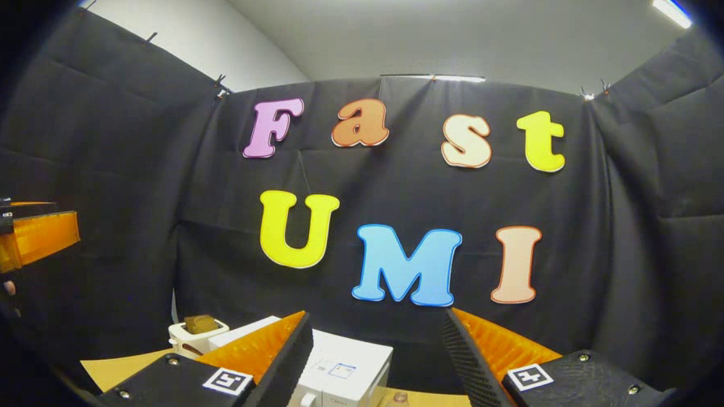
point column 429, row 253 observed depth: 74.7 cm
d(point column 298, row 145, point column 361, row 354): 84.3 cm
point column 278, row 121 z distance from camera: 100.2 cm
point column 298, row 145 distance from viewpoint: 98.2 cm
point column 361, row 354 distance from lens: 51.7 cm
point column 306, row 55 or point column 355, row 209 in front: Point column 355, row 209
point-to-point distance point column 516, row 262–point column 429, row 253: 28.2 cm
